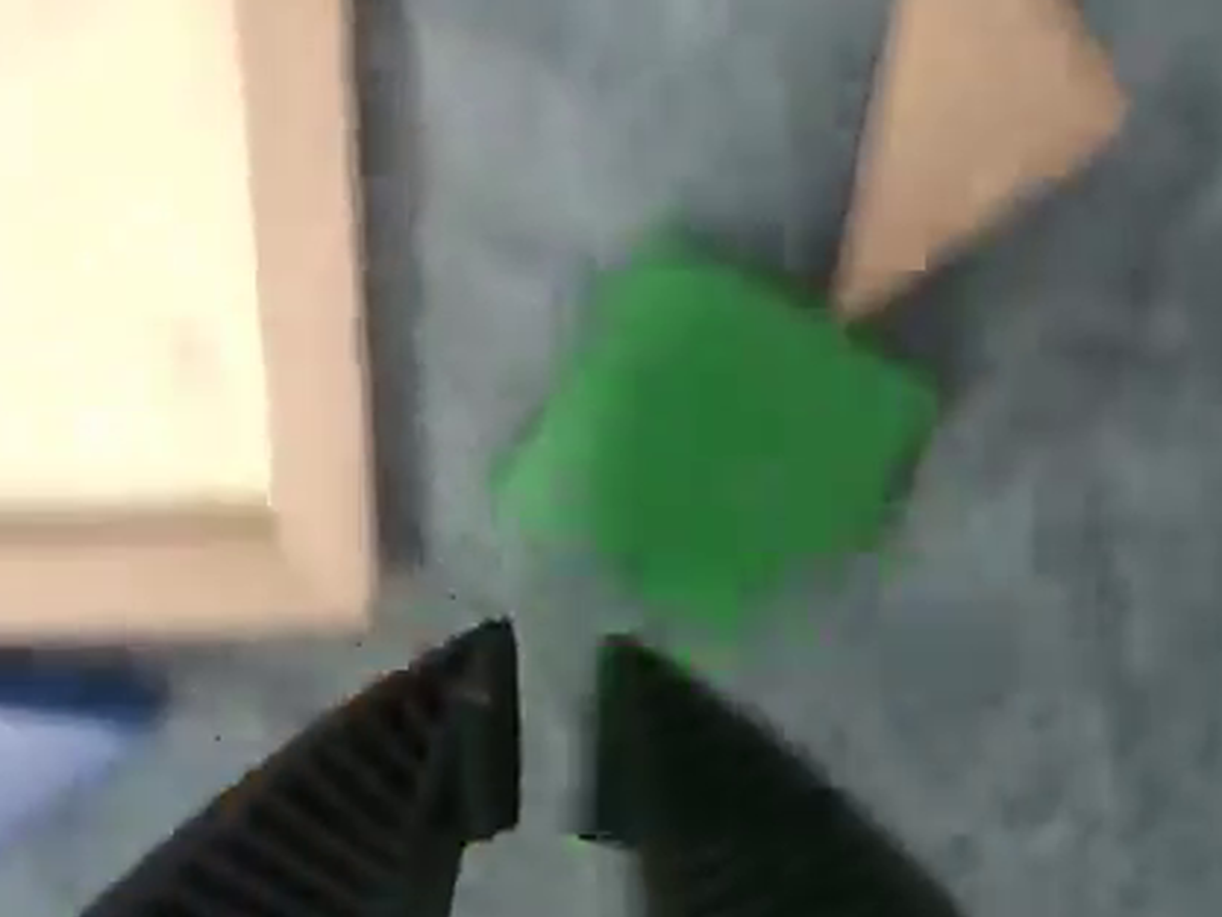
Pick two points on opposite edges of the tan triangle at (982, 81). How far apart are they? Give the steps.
Actual span ≈ 2.6 cm
Edges: (879, 60), (1124, 111)
Span in the image = √((1124 − 879)² + (111 − 60)²) = 250 px
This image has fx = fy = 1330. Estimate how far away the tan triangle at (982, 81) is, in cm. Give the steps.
Distance from the camera = focal length × actual span ÷ span in the image = 1330 × 2.6 ÷ 250 = 13.8 cm
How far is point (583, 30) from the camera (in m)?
0.136
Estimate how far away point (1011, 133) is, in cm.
13.1
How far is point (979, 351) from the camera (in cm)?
14.4
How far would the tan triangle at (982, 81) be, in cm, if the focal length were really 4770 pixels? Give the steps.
Distance from the camera = focal length × actual span ÷ span in the image = 4770 × 2.6 ÷ 250 = 49.6 cm
